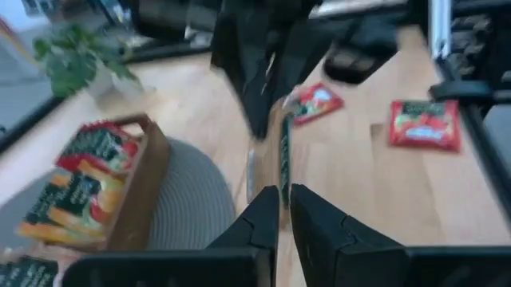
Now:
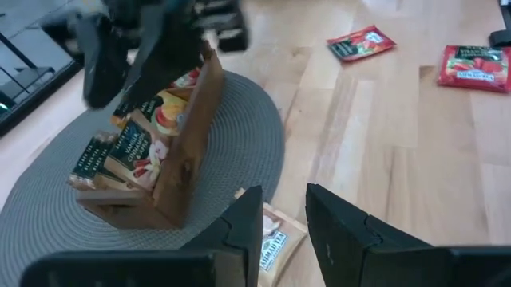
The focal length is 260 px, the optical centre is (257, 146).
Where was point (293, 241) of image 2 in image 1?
out of view
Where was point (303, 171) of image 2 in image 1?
hidden
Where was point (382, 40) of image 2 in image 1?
[330, 97]
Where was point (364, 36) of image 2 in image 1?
[312, 94]
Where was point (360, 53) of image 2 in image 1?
[310, 113]
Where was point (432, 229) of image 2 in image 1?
out of view
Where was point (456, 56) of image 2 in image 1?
[403, 111]
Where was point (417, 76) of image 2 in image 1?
[368, 136]
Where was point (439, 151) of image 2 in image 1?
[401, 224]
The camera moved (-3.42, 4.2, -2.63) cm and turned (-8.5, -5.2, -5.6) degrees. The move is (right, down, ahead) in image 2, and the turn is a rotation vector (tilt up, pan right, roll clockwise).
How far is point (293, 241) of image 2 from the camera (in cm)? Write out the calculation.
In image 1: out of view, so can't triangulate
Depth by eye ≈ 22.4 cm
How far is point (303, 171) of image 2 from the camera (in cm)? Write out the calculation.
In image 1: hidden, so can't triangulate
Depth by eye ≈ 26.2 cm
